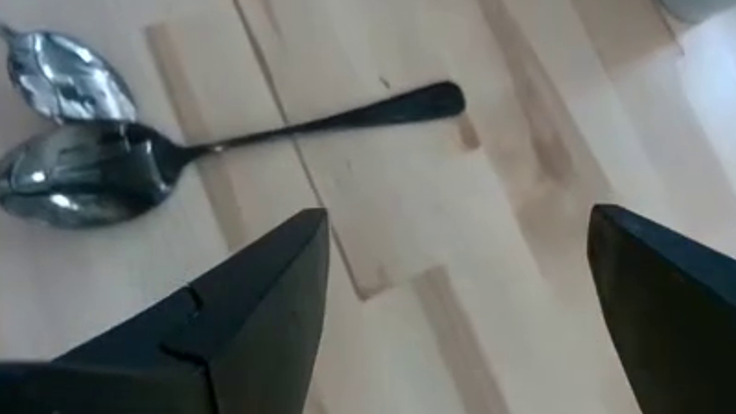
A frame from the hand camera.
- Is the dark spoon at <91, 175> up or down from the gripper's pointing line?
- Down.
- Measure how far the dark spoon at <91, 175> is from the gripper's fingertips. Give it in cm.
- 18.1 cm.
